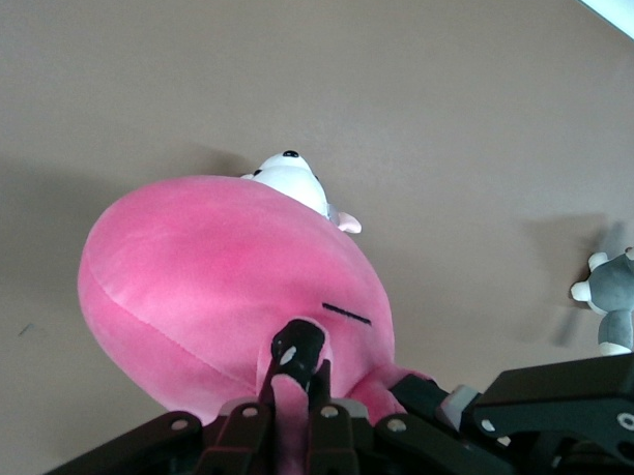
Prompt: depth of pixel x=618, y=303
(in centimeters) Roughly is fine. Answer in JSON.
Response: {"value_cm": 74}

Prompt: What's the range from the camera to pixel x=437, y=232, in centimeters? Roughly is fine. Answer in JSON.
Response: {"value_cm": 66}

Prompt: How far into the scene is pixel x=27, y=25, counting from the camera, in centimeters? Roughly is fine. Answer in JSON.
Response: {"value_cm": 42}

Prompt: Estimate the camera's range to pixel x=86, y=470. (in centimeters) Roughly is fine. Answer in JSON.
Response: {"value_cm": 9}

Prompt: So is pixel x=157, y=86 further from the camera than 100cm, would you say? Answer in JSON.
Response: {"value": false}

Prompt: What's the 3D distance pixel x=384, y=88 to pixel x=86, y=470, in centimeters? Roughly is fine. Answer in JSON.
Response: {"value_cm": 57}

